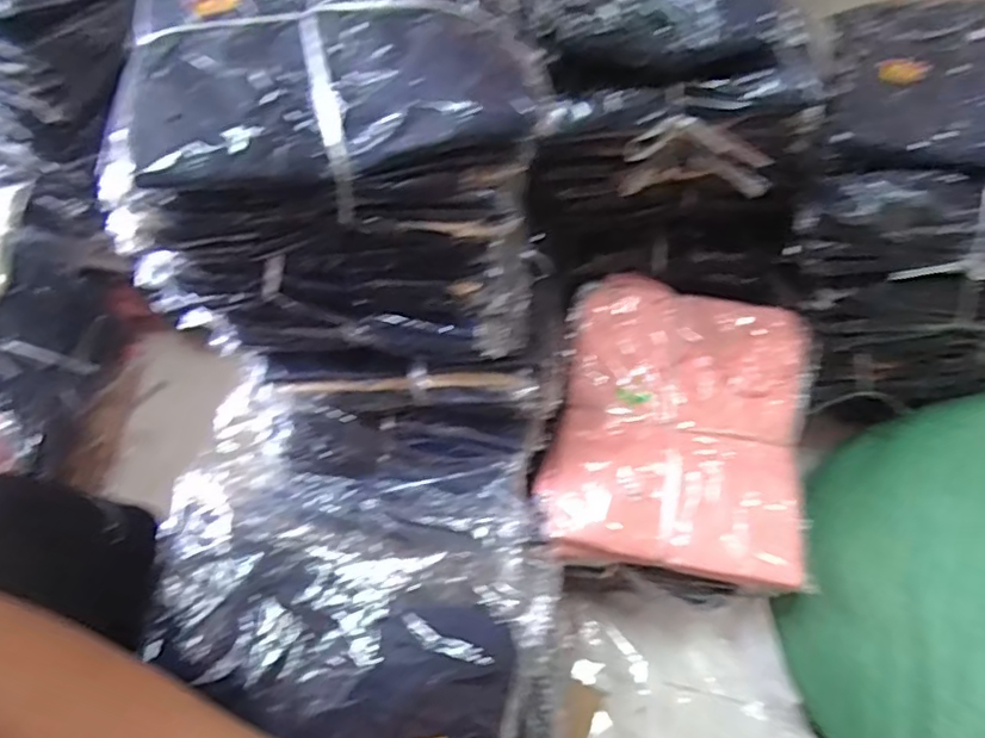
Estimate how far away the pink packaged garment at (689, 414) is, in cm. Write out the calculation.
Endpoints: (671, 289), (673, 573)
Actual size ≈ 27.0 cm
Size in the image = √((673 − 671)² + (573 − 289)²) = 284 px
Focal length ≈ 670 px
Distance from the camera = focal length × actual size ÷ size in the image = 670 × 27.0 ÷ 284 = 63.7 cm
